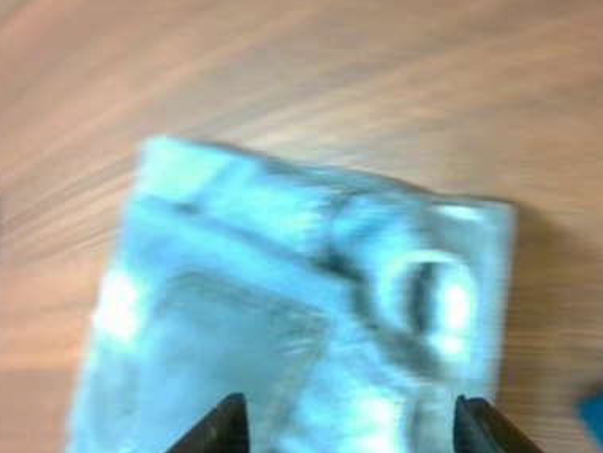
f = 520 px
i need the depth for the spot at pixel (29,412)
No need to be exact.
19 in.

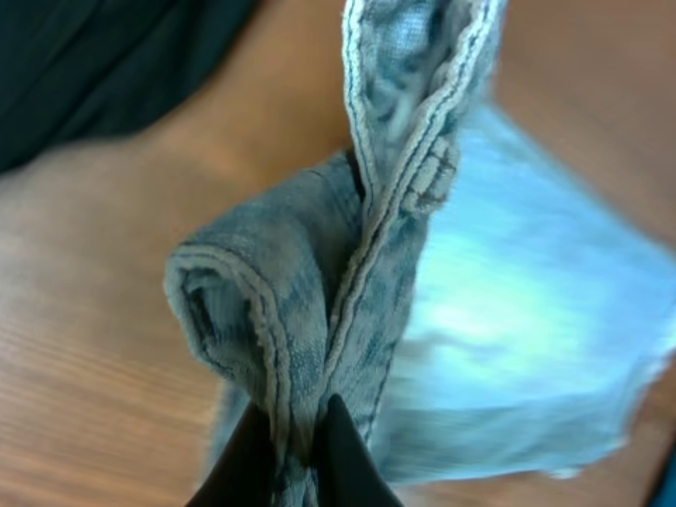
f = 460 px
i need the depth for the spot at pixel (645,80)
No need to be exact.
13 in.

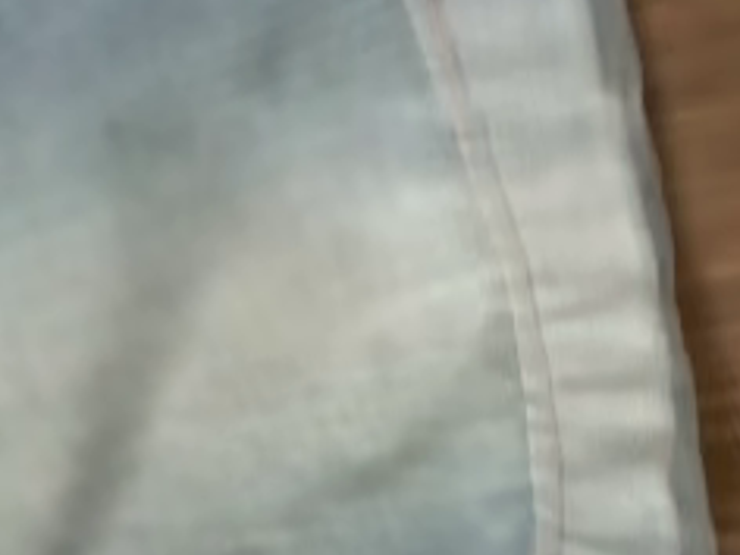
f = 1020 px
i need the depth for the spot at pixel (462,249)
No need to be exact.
8 in.

